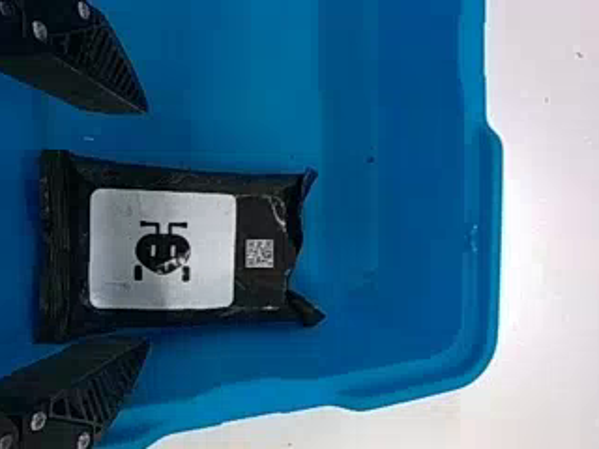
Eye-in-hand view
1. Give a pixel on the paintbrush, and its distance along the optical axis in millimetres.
paintbrush not visible
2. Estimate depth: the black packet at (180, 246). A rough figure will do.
about 189mm
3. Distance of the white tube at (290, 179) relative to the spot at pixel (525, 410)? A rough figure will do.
white tube not visible
